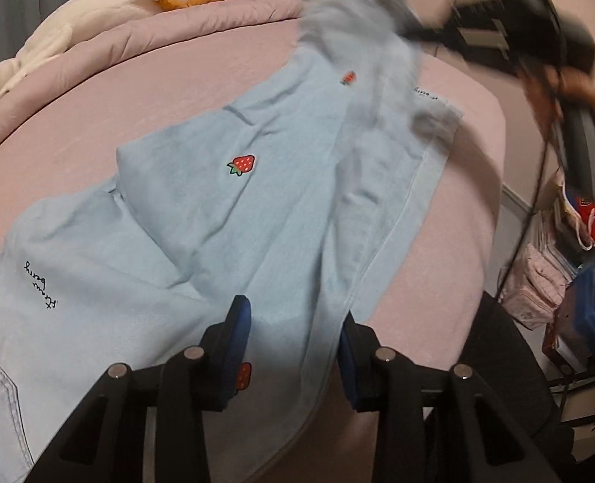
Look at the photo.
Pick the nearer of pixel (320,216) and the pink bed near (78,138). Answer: pixel (320,216)
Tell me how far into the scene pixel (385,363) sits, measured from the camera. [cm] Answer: about 7.0 centimeters
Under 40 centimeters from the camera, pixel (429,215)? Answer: yes
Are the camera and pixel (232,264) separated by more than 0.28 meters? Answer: no
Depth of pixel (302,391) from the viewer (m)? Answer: about 0.106 meters
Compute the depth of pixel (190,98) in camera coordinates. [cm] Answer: about 25.7 centimeters
